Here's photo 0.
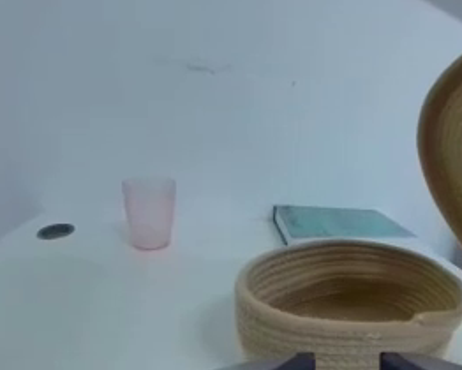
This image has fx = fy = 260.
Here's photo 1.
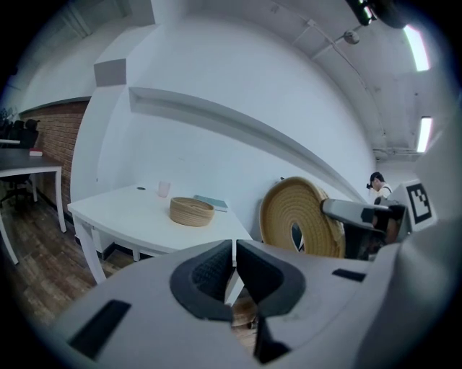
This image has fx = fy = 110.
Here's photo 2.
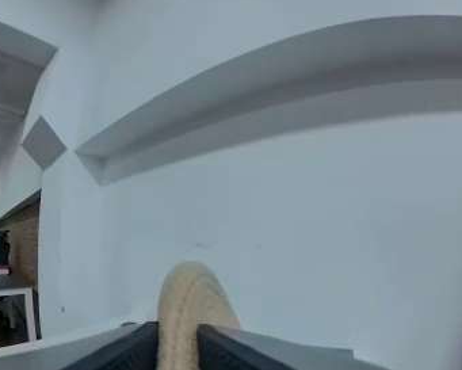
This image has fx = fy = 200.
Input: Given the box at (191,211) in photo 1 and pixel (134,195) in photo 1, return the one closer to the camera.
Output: Looks like the box at (191,211) in photo 1.
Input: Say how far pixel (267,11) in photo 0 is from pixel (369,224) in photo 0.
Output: About 46.5 centimeters.
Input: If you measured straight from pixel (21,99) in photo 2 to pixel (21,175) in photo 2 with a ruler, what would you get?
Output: About 153.3 centimeters apart.
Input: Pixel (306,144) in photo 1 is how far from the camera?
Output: 90.7 centimeters, roughly.
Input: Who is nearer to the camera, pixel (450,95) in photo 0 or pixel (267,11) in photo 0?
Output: pixel (450,95) in photo 0
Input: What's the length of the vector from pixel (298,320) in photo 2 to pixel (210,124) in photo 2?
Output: About 62.3 centimeters, straight-line.
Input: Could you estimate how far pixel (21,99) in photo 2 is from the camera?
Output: Looks like 195.5 centimeters.
